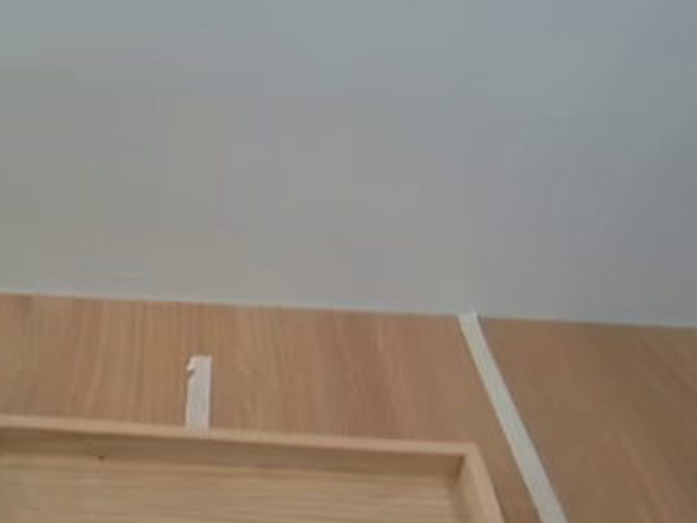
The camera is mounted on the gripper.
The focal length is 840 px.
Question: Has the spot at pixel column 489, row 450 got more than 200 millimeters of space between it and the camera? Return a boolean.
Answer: true

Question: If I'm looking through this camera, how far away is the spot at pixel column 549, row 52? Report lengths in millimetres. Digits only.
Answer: 462

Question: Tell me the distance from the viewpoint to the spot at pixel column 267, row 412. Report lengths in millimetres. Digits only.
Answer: 425

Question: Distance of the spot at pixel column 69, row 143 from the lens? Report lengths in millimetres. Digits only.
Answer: 454

